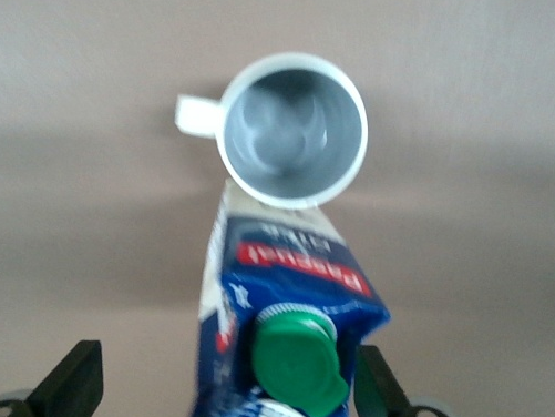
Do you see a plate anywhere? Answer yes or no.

no

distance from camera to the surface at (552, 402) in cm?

about 40cm

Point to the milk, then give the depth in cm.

(280, 346), 16cm

